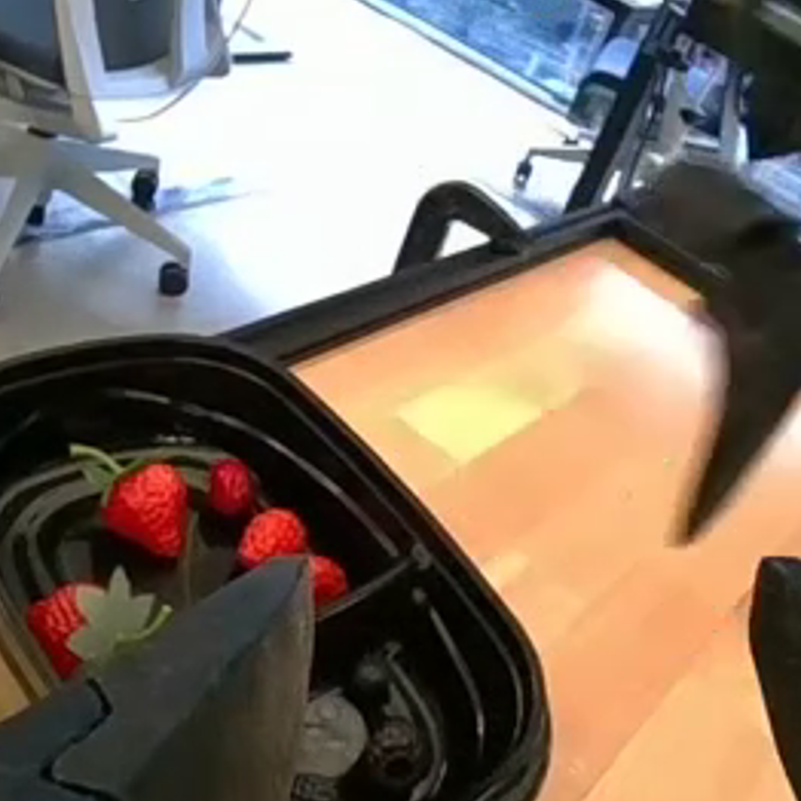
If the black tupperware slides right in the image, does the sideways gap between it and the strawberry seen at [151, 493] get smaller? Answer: no
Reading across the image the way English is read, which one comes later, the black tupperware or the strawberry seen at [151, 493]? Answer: the black tupperware
